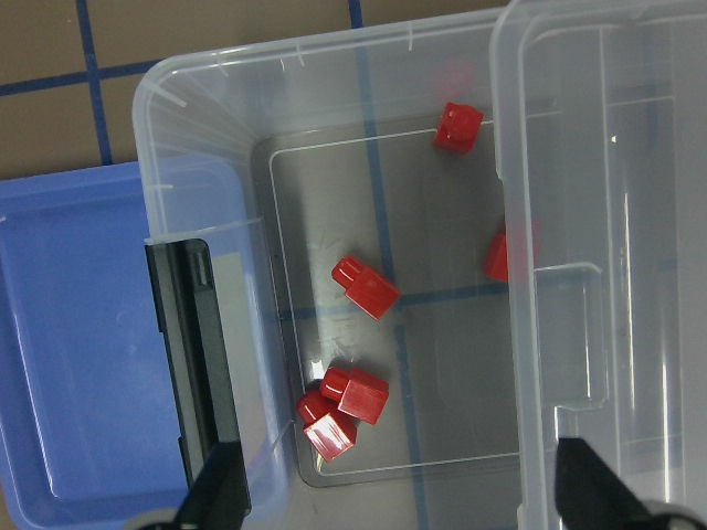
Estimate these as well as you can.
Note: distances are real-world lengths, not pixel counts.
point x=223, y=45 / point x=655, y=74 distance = 35.8 cm
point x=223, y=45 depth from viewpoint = 43.9 cm
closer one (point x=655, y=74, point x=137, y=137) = point x=137, y=137
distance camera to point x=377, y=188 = 44.8 cm
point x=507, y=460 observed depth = 46.9 cm
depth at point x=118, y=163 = 42.4 cm
